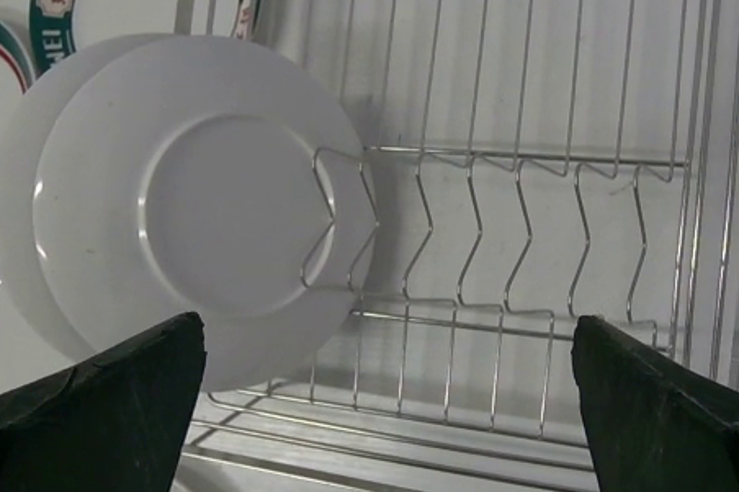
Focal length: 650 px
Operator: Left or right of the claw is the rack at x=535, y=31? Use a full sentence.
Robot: With the gripper as reference, the rack at x=535, y=31 sits to the right.
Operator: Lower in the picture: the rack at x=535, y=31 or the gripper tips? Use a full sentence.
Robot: In the picture, the gripper tips appear lower than the rack at x=535, y=31.
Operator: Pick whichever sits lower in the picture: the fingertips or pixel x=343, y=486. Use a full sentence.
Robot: Pixel x=343, y=486 is lower in the picture.
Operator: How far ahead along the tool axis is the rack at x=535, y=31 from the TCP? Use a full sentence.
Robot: The axial distance from the jaws to the rack at x=535, y=31 is 29.2 cm.
